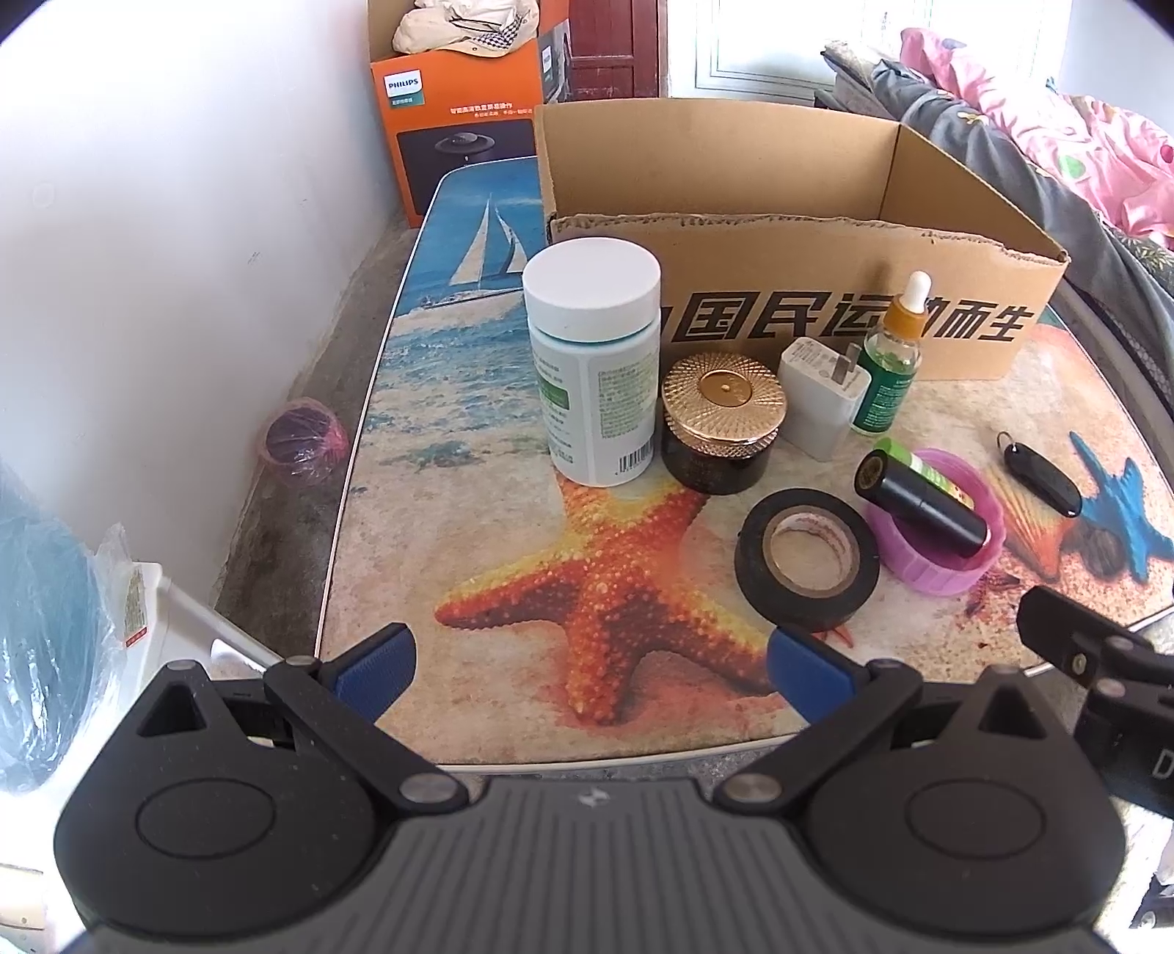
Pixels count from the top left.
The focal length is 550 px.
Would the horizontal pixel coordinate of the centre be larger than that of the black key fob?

no

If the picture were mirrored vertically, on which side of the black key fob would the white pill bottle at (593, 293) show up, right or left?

left

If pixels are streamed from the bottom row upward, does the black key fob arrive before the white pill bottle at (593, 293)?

yes

